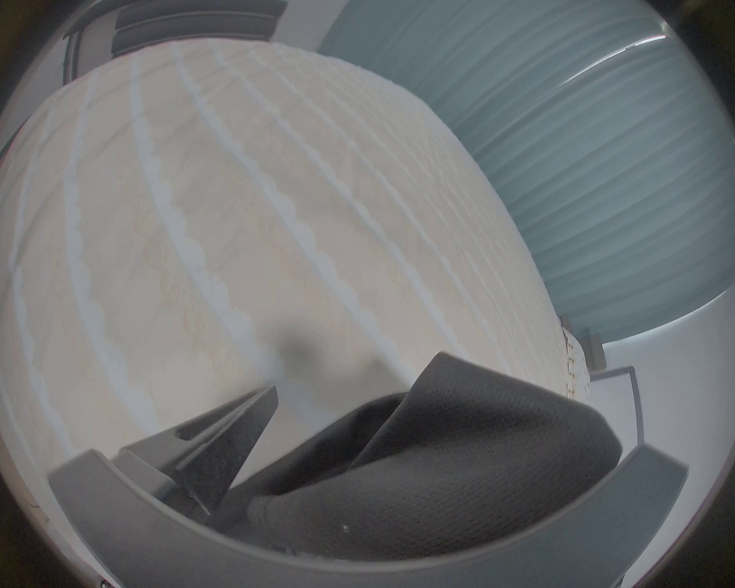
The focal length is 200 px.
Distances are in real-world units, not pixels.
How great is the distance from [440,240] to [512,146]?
120.8 cm

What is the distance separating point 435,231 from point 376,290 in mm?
153

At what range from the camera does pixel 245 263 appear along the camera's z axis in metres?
0.118

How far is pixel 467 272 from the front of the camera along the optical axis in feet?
0.931

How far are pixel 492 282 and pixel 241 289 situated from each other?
1.280 ft

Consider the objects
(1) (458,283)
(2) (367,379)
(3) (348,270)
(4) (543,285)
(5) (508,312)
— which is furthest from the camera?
(4) (543,285)

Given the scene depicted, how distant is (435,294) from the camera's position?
8.58 inches

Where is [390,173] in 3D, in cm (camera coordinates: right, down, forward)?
(3.4, -16.8, 25.2)

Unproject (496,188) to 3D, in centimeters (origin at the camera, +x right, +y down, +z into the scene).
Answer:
(80.9, -65.5, 101.0)

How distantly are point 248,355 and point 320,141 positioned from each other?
235 millimetres

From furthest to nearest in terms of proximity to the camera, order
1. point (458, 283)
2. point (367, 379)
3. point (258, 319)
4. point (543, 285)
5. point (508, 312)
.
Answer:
1. point (543, 285)
2. point (508, 312)
3. point (458, 283)
4. point (367, 379)
5. point (258, 319)

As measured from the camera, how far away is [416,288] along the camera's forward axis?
202 millimetres

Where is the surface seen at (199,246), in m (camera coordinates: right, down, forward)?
(-0.108, -0.030, 0.103)

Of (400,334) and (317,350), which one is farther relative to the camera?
(400,334)

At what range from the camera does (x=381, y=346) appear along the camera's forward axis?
156mm

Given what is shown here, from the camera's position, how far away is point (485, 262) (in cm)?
34.9

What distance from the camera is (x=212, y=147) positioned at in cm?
12.1

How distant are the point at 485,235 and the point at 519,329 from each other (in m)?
0.225

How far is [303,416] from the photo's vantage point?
0.357 ft

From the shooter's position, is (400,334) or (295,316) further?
(400,334)

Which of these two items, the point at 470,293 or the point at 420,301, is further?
the point at 470,293

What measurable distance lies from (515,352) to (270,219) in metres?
0.436

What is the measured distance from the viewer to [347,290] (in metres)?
0.156
